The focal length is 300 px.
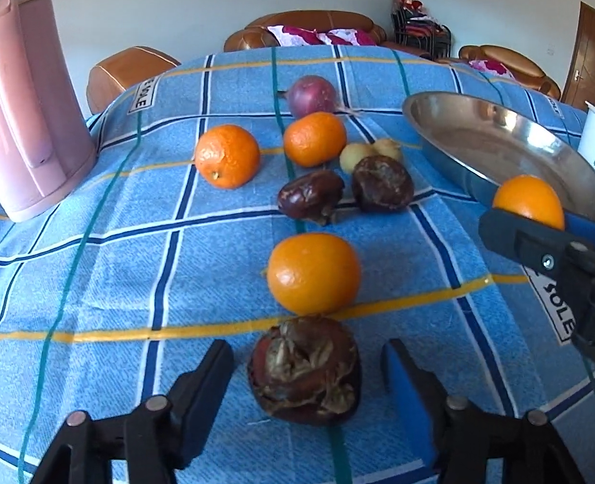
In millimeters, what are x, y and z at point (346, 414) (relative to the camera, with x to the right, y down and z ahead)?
(16, 58, 86)

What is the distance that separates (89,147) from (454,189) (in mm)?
370

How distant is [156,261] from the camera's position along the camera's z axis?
0.161 metres

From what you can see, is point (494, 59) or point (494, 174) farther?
point (494, 59)

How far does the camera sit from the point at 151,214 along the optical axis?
18.9 cm

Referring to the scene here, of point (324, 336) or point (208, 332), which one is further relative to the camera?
point (208, 332)

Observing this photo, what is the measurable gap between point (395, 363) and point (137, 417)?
0.087 meters

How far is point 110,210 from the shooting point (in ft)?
0.638

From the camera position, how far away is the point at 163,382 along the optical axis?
0.109m

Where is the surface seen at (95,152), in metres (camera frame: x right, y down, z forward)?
(-0.239, -0.112, 0.277)

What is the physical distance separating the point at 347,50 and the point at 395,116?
0.364 ft

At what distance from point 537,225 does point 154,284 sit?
0.594 ft

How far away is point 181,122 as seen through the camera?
0.887ft

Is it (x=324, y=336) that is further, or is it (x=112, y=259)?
(x=112, y=259)

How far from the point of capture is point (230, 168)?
184mm

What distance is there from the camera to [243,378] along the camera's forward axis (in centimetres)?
11.2

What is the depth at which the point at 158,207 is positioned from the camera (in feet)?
0.634

